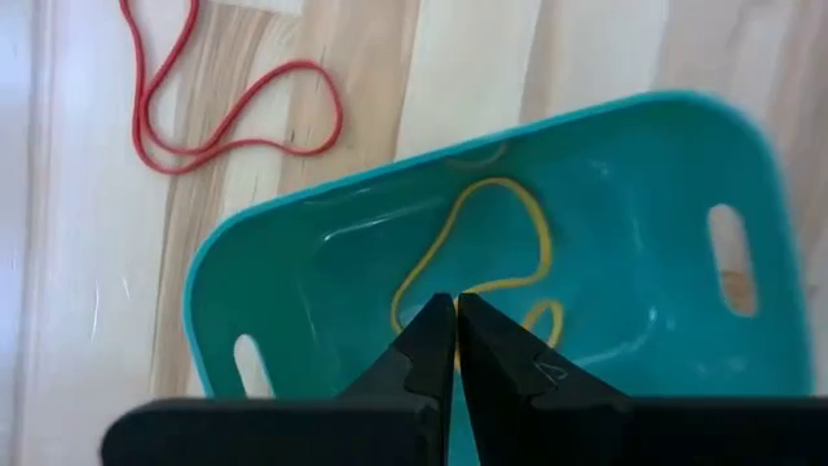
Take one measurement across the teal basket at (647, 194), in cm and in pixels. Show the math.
Actual size ~ 15.3 cm
Edge pixels: (202, 246), (794, 243)
Apparent size = sqrt((794 - 202)**2 + (246 - 243)**2) = 592 px
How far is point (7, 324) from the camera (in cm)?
17.4
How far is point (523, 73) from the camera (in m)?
0.158
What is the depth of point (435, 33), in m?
0.156
